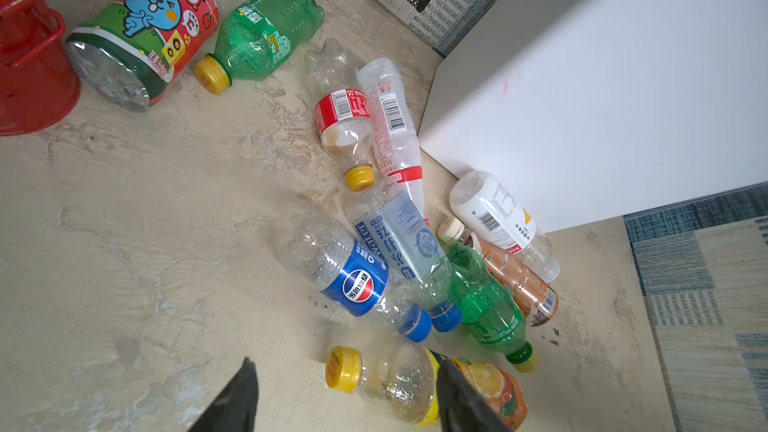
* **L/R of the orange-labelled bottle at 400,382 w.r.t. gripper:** Right.
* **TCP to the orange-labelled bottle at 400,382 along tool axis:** 90 millimeters.
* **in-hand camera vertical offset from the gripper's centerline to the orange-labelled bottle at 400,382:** 139 millimeters down.
